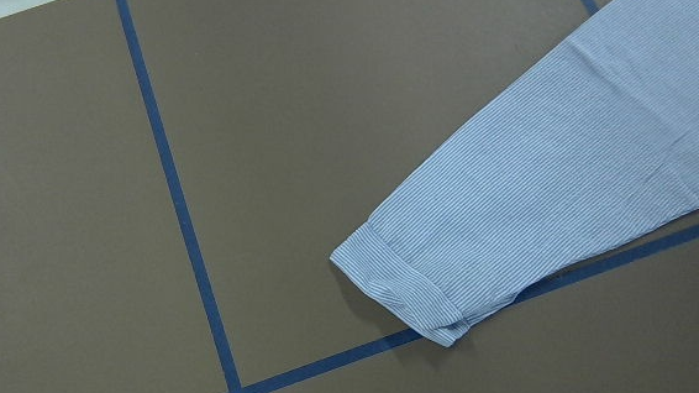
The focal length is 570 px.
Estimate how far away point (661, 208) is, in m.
0.46
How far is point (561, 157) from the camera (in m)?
0.48
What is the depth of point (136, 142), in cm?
49.9
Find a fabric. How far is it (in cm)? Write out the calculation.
Location: (577, 163)
Edges: (506, 90), (631, 239)
Apparent size = sqrt((631 - 506)**2 + (239 - 90)**2) = 194 px
Physical size ~ 15.8 cm
Distance from the camera = focal length * physical size / apparent size = 570 * 15.8 / 194 = 46.4 cm
